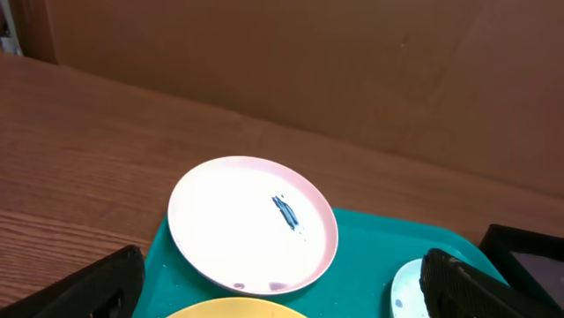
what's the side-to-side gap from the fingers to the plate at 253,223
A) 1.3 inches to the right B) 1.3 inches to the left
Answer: B) 1.3 inches to the left
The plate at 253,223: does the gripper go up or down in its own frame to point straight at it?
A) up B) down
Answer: B) down
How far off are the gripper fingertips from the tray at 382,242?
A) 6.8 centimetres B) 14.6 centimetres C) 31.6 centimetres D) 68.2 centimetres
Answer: C) 31.6 centimetres
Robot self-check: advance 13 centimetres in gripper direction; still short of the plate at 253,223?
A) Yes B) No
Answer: A) Yes
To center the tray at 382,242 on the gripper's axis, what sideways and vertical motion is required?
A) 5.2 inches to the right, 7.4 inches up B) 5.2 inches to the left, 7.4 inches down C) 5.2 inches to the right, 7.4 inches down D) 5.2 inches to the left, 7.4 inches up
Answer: C) 5.2 inches to the right, 7.4 inches down
